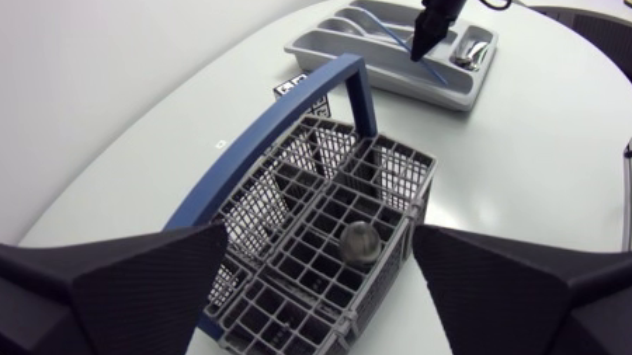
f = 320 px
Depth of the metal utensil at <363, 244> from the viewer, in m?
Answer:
0.203 m
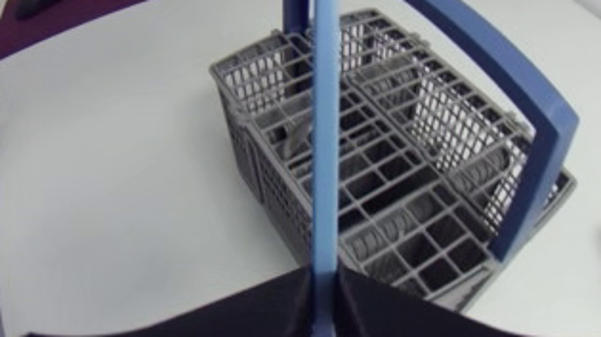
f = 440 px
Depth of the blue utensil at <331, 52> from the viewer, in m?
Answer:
0.092 m
